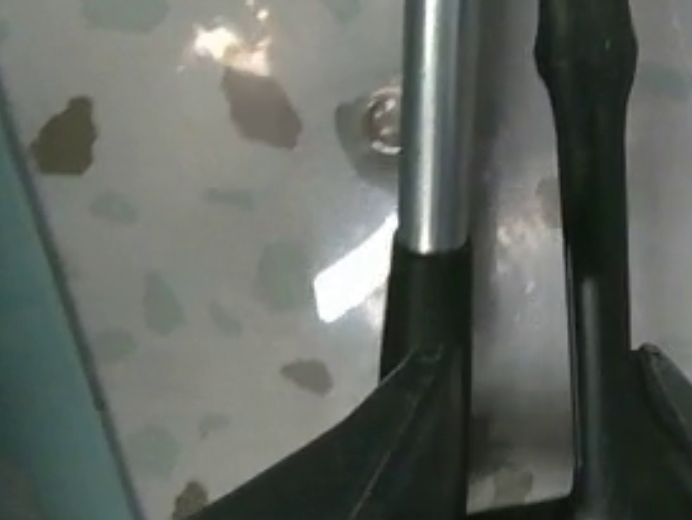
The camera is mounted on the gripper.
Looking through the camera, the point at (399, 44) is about 0.175 m away.
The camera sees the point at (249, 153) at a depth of 0.193 m.
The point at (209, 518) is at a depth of 0.088 m.
